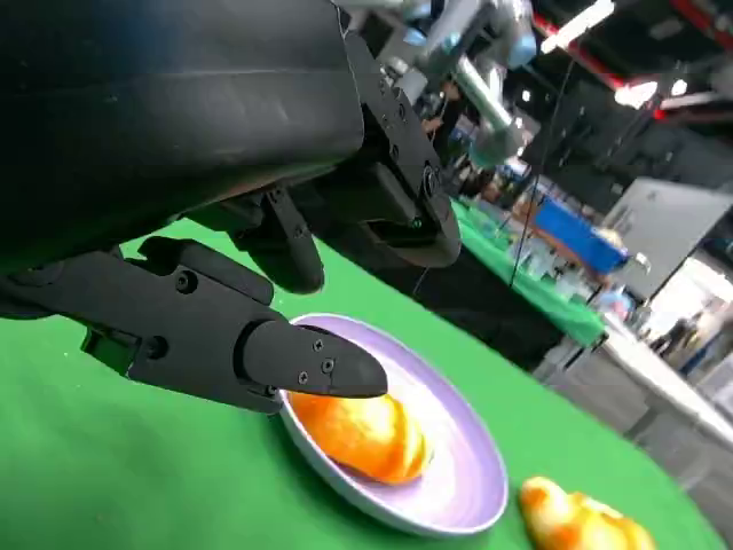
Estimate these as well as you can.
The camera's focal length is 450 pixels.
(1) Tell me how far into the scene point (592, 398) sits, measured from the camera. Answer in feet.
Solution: Point (592, 398) lies at roughly 10 feet from the camera.
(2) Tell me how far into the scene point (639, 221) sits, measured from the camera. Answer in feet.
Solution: Point (639, 221) lies at roughly 5 feet from the camera.
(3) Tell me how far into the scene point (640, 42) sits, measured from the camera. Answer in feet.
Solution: Point (640, 42) lies at roughly 18 feet from the camera.
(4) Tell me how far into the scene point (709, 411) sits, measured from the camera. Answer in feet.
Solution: Point (709, 411) lies at roughly 4 feet from the camera.
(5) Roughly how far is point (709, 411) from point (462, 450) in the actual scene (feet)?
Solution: Measured point to point, point (709, 411) and point (462, 450) are 5 feet apart.
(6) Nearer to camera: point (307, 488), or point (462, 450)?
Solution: Between point (307, 488) and point (462, 450), the lens is nearest to point (307, 488).
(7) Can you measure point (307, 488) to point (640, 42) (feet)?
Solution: Point (307, 488) and point (640, 42) are 22 feet apart.
